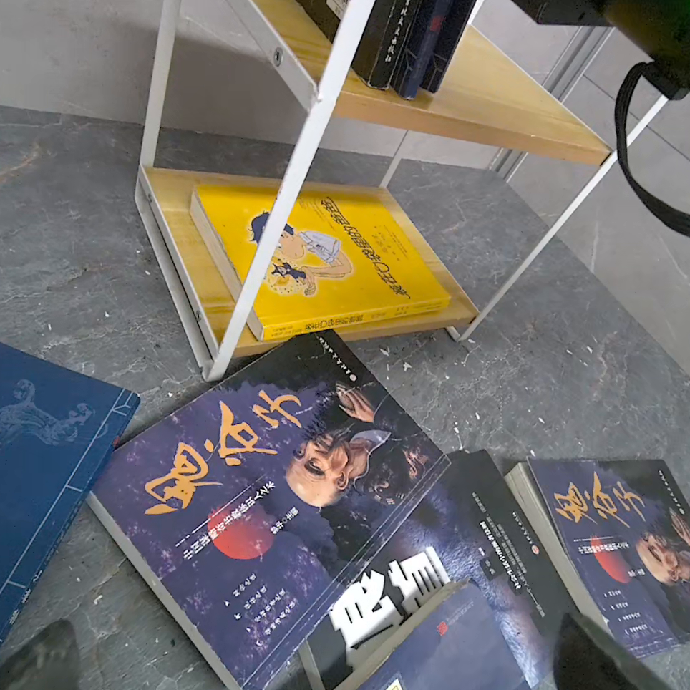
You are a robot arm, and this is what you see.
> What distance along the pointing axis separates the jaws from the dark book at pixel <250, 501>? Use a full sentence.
The approach-axis offset between the TCP and the dark book at pixel <250, 501> is 16 cm.
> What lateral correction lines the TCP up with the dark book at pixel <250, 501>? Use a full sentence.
The arm's lateral step to align the jaws with the dark book at pixel <250, 501> is 4 cm to the left.
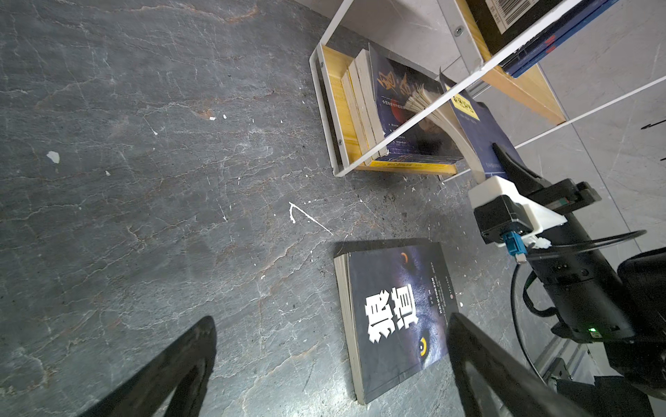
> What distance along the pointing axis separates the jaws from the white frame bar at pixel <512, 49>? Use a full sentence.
The approach-axis offset between the TCP and the white frame bar at pixel <512, 49> is 14 cm.
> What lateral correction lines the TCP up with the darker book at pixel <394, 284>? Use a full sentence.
The arm's lateral step to align the jaws with the darker book at pixel <394, 284> is 8 cm to the right.
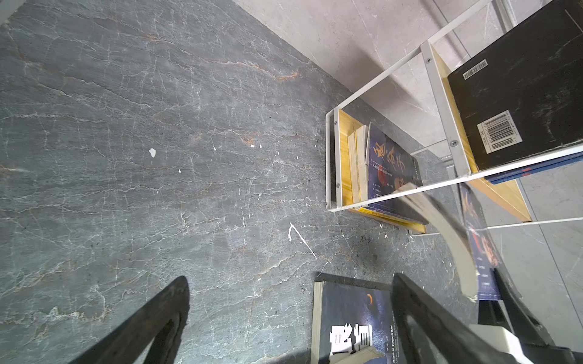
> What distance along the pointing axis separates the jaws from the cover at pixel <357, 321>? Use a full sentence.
The approach-axis offset between the TCP and the cover at pixel <357, 321> is 12 cm.
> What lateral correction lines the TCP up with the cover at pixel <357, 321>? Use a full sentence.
The arm's lateral step to align the jaws with the cover at pixel <357, 321> is 10 cm to the right.
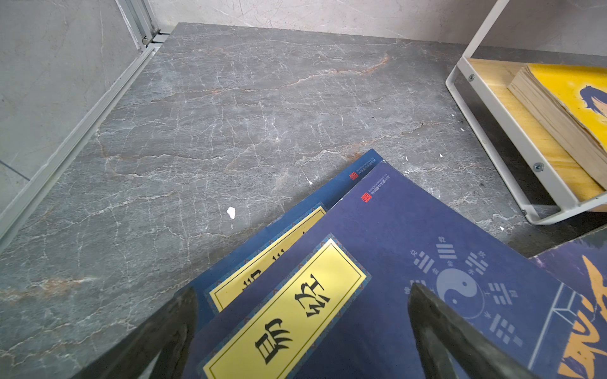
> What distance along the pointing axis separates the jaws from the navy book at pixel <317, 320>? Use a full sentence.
The approach-axis offset between the TCP and the navy book at pixel <317, 320> is 1 cm.
